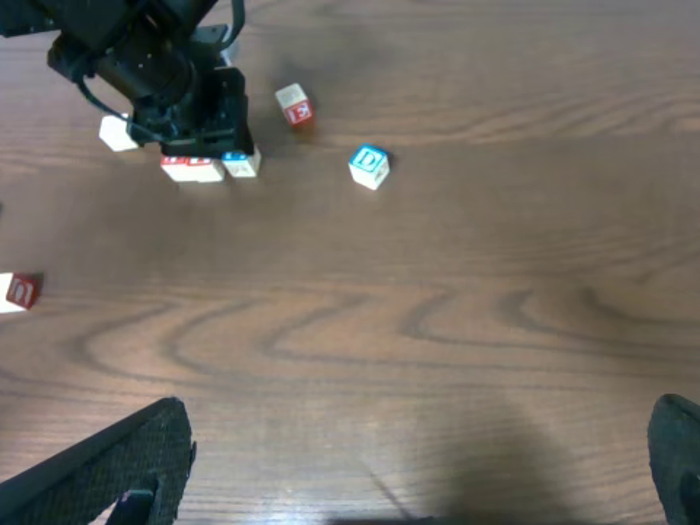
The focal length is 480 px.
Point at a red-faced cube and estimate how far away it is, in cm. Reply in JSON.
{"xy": [10, 290], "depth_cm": 46.6}
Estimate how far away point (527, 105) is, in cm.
54.5
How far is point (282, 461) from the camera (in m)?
0.405
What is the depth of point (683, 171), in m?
0.492
